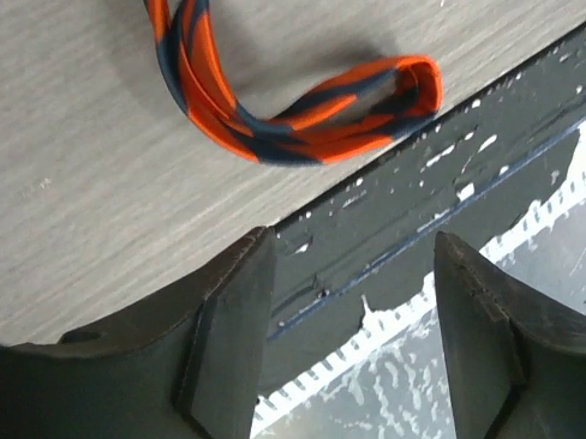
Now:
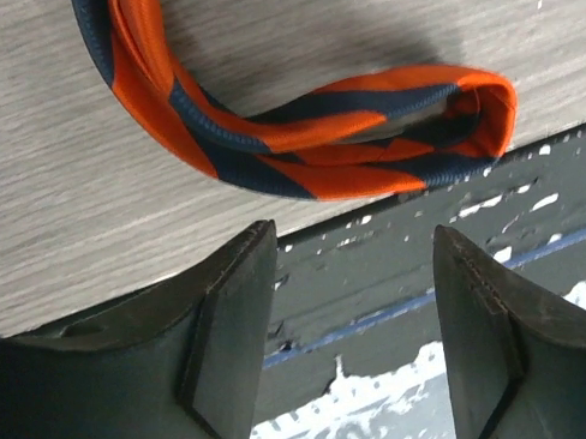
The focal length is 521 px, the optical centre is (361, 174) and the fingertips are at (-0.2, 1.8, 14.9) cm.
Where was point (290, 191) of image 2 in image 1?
[307, 164]
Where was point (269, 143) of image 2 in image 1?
[288, 133]
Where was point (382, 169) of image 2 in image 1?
[363, 137]
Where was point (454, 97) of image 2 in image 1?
[399, 78]
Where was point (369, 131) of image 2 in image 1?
[348, 112]
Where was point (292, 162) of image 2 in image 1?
[304, 144]
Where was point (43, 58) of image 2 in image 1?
[125, 112]
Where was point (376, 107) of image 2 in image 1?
[348, 94]
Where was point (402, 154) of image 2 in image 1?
[374, 124]
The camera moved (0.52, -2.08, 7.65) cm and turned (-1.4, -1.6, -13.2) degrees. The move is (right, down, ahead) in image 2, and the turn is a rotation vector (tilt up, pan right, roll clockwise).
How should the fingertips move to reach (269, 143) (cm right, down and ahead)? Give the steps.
In image 1: (288, 133)
Lens distortion: small
Corrected for the turn = (288, 133) rotated by (1.4, 1.6, 13.2) degrees = (315, 107)
Shift in x = 315 - 269 = 46 px
Pixels from centre = 315 - 361 = -46 px
Depth = (focal length * move right - pixels from centre * move ahead) / shift = (521 * 0.52 - (-46) * 7.65) / 46 = (270.92 - (-351.9)) / 46 = 622.82 / 46 = 13.5 cm
Right of the camera = (x - centre x) * depth / focal length = (269 - 361) * 13.5 / 521 = -2.4 cm
Down from the camera = (y - centre y) * depth / focal length = (143 - 174) * 13.5 / 521 = -0.8 cm
Offset = (right, down, depth) - fingertips = (-2.4, -0.8, 13.5) - (-0.2, 1.8, 14.9) = (-2.2, -2.6, -1.4) cm
Between the fingers? no
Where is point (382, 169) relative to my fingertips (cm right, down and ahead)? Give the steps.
In image 1: (363, 137)
Lens distortion: small
Corrected for the turn = (363, 137) rotated by (1.4, 1.6, 13.2) degrees = (387, 127)
Shift in y = 127 - 169 = -42 px
Pixels from centre = 127 - 174 = -47 px
Depth = (focal length * move down - pixels from centre * move ahead) / shift = (521 * (-2.08) - (-47) * 7.65) / (-42) = (-1083.68 - (-359.55)) / (-42) = -724.13 / (-42) = 17.2 cm
Right of the camera = (x - centre x) * depth / focal length = (382 - 361) * 17.2 / 521 = 0.7 cm
Down from the camera = (y - centre y) * depth / focal length = (169 - 174) * 17.2 / 521 = -0.2 cm
Offset = (right, down, depth) - fingertips = (0.7, -0.2, 17.2) - (-0.2, 1.8, 14.9) = (0.9, -2.0, 2.3) cm
Between the fingers? no
